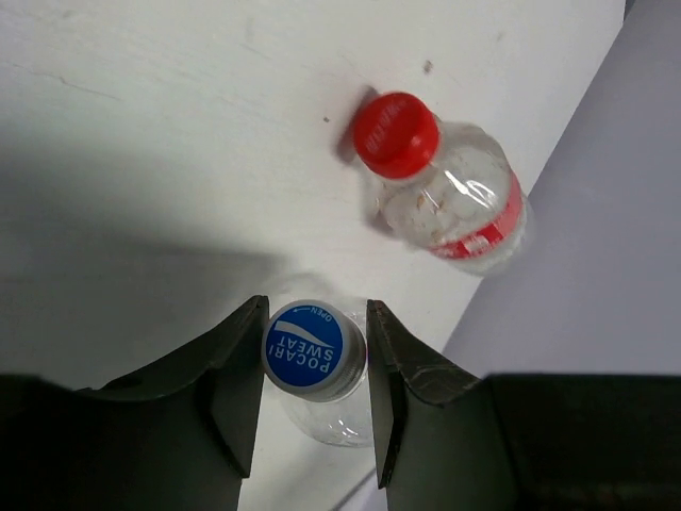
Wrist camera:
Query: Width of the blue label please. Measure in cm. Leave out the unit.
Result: 2.3
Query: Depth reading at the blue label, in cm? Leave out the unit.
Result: 11.9
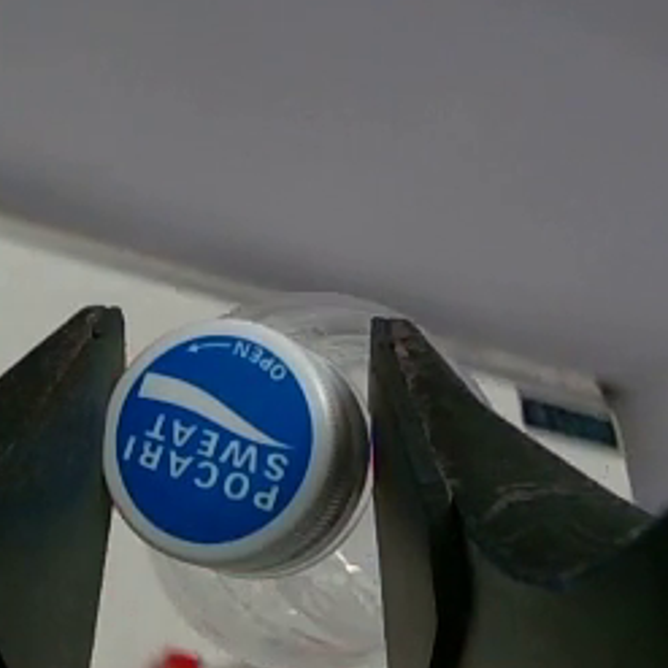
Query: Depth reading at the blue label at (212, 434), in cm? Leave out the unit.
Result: 11.9
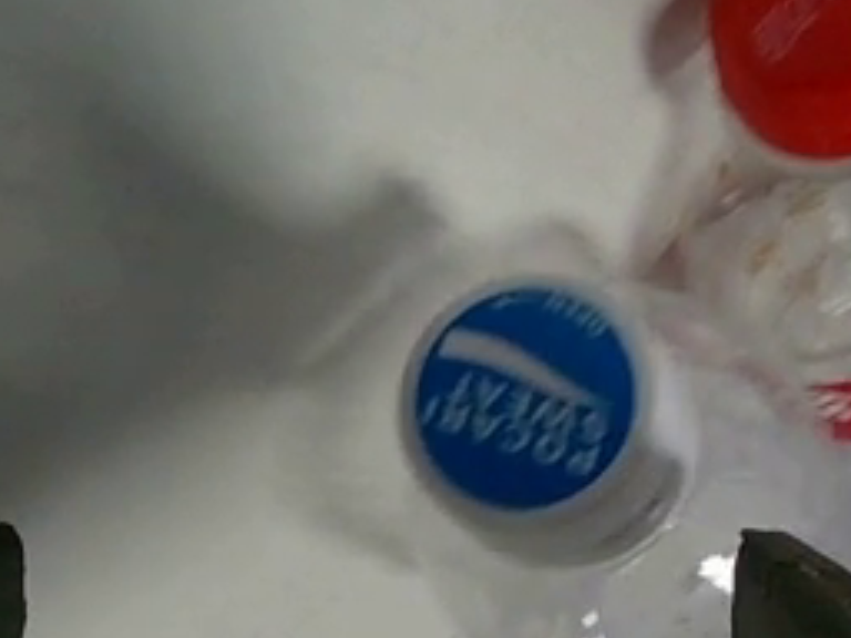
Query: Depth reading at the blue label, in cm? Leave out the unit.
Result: 13.9
